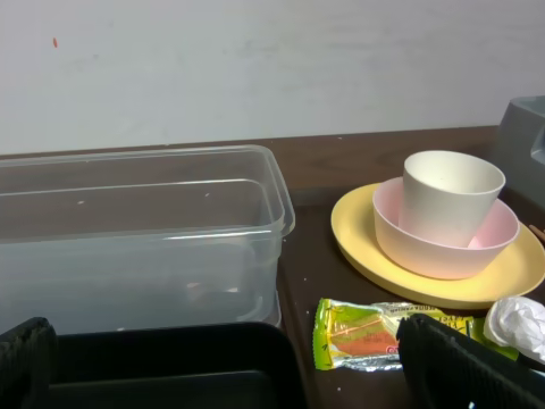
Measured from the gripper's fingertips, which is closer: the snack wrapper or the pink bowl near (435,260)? the snack wrapper
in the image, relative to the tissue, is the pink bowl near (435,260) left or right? left
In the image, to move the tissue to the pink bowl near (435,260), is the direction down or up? up
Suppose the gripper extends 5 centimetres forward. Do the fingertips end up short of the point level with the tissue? yes
